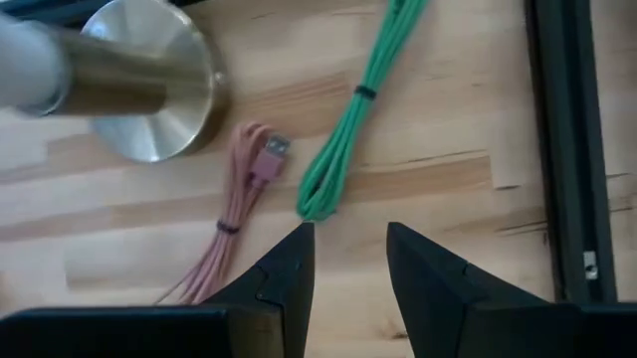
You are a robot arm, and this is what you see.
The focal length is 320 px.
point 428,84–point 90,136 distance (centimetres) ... 23.7
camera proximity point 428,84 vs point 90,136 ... point 428,84
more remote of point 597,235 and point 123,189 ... point 123,189
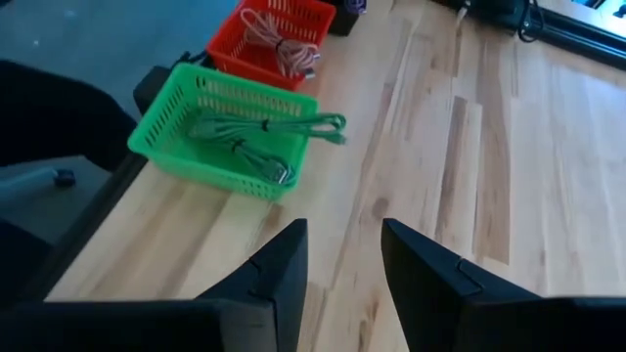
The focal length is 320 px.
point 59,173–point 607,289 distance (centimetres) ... 149.1
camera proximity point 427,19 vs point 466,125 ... point 466,125
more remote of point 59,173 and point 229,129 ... point 59,173
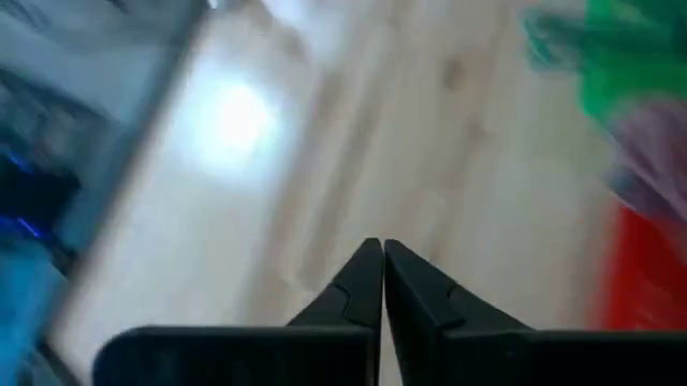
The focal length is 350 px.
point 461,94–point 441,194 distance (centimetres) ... 8.6
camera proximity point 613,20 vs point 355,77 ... point 613,20
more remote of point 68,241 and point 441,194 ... point 68,241
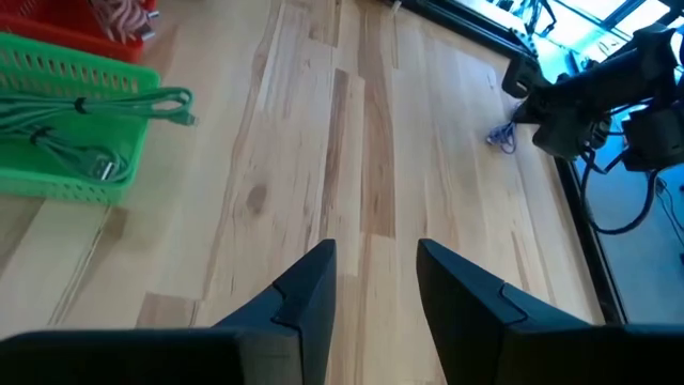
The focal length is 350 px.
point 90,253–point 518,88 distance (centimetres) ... 50.9
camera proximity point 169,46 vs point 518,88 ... point 169,46
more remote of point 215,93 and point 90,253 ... point 215,93
